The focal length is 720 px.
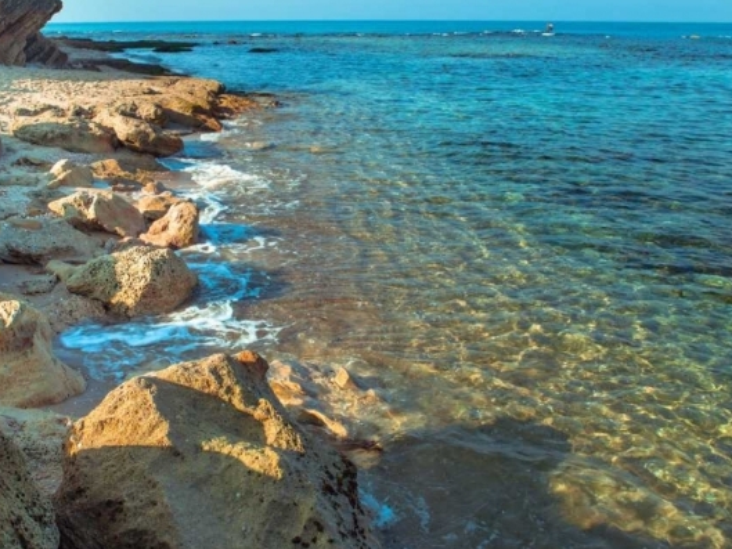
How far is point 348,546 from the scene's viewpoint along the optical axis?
4.06 meters

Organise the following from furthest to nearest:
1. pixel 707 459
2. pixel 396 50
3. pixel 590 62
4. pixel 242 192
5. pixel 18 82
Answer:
pixel 396 50, pixel 590 62, pixel 18 82, pixel 242 192, pixel 707 459

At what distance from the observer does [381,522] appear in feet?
16.8

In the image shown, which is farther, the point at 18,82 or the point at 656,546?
the point at 18,82

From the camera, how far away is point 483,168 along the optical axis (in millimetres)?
16228

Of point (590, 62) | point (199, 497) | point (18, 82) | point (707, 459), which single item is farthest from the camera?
point (590, 62)

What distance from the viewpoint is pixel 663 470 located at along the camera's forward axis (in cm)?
590

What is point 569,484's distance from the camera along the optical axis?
5.67 meters

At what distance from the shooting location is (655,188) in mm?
14489

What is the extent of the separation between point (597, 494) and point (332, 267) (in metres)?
5.12

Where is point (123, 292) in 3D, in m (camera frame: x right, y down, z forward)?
(-2.71, 0.20, 7.92)

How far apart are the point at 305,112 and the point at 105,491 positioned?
72.5 ft

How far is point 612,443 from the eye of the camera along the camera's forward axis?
20.4 ft

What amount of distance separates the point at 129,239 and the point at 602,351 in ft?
20.6

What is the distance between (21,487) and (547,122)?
21407mm

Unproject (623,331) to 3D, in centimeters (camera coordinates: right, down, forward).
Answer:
(283, 62, 823)

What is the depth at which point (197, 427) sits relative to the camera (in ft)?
13.8

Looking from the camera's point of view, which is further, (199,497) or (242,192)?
(242,192)

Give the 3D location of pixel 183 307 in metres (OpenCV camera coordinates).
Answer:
(-2.14, 0.39, 8.33)

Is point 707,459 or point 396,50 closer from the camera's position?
point 707,459

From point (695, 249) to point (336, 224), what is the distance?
5.39 meters

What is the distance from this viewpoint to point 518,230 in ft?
38.2

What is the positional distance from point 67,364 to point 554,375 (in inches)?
184
